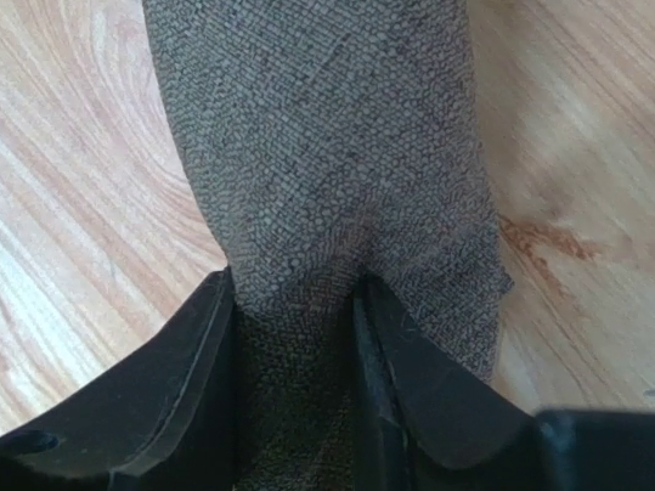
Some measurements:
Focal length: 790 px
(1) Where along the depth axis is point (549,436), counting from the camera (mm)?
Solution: 38
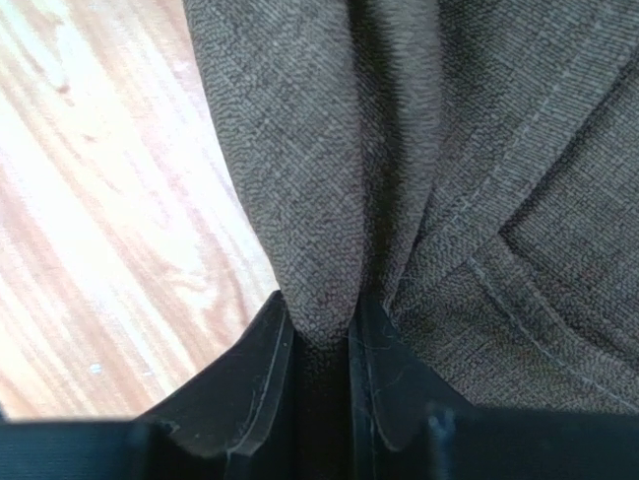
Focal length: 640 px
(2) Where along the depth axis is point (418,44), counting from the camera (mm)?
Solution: 128
